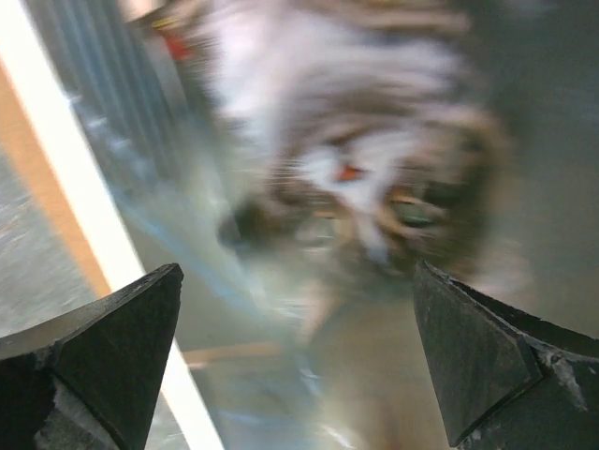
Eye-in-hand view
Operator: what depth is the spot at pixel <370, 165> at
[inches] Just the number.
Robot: 6.0
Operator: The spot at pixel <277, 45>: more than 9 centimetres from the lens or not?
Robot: Yes
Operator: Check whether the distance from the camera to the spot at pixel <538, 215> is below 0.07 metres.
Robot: No
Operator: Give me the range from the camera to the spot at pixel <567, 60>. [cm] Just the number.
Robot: 13.0
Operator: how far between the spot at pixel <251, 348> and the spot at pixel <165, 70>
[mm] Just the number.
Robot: 125
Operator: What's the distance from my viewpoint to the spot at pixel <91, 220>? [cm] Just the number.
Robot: 18.4
